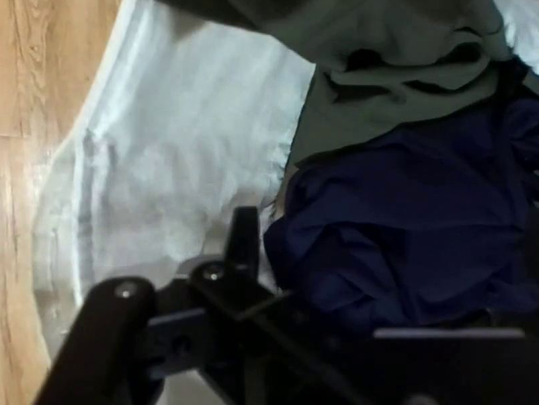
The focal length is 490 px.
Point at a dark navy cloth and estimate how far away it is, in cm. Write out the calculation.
Position in the image: (393, 241)
Edge pixels: (418, 127), (443, 321)
Apparent span = sqrt((443 - 418)**2 + (321 - 127)**2) = 196 px
Physical span ~ 14.7 cm
Distance from the camera = focal length * physical span / apparent span = 490 * 14.7 / 196 = 36.8 cm
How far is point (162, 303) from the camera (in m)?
0.112
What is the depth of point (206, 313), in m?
0.110
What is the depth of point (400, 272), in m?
0.369
